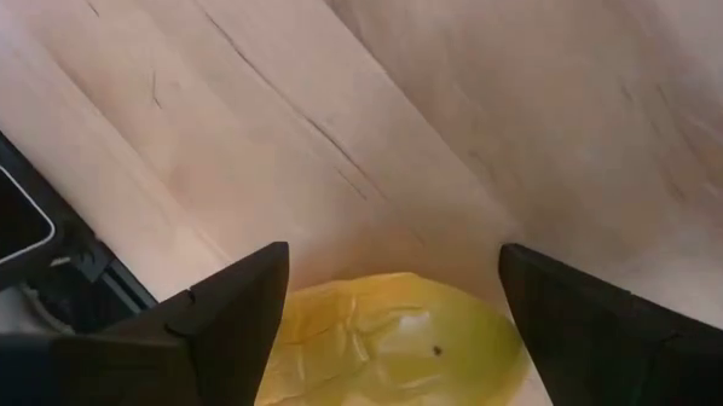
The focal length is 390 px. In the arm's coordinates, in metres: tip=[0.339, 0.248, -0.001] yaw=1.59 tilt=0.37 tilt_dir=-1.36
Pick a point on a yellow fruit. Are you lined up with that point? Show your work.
Yellow fruit: pixel (394, 335)
Going straight down, the gripper lands at: (414, 239)
Error right in the image ≈ 0.003 m
Error up in the image ≈ -0.014 m
Image right, in the arm's axes = (cos(yaw), sin(yaw)) = (cos(1.59), sin(1.59)) = (-0.019, 1.000)
Image up, in the arm's axes = (-sin(yaw), cos(yaw)) = (-1.000, -0.019)
Move = error right × image right + error up × image up = 0.003 × (-0.019, 1.000) + (-0.014) × (-1.000, -0.019) = (0.014, 0.003) m
Goal = tip + move = (0.339, 0.248) + (0.014, 0.003) = (0.353, 0.251) m
Length of the move = √(0.014² + 0.003²) = 0.014 m
Lined up (within 0.02 m)? 0.014 < 0.02, so yes
